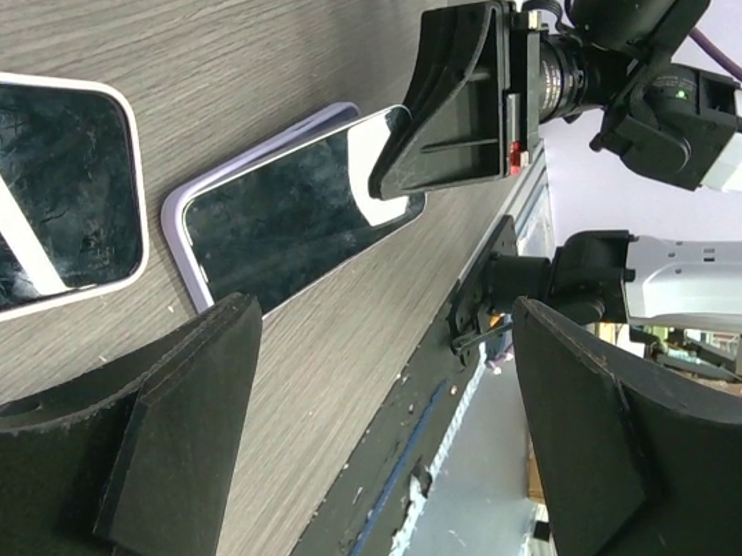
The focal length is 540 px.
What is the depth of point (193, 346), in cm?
10.2
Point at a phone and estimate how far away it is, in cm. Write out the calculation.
Position in the image: (51, 214)
Edges: (51, 77), (51, 306)
Span in the image = 306 - 77 = 229 px
Physical span ≈ 7.5 cm
Distance from the camera = focal length × physical span / span in the image = 540 × 7.5 / 229 = 17.7 cm
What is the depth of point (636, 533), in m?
0.075
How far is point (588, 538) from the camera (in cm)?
9.2
